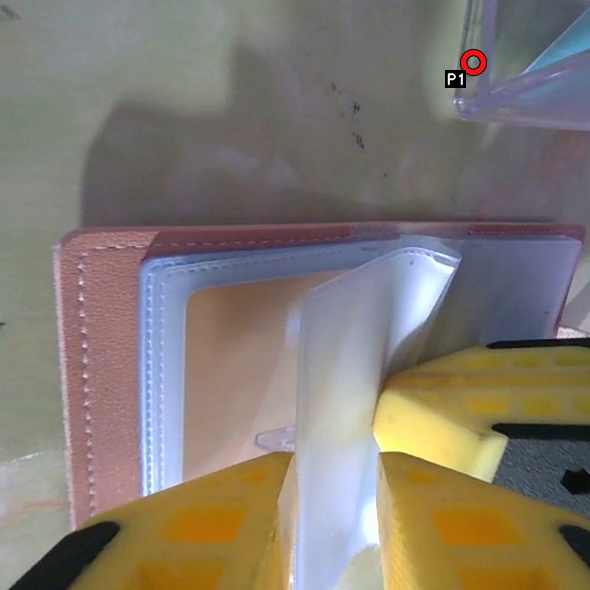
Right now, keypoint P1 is 3.8 inches from the gripper tips.
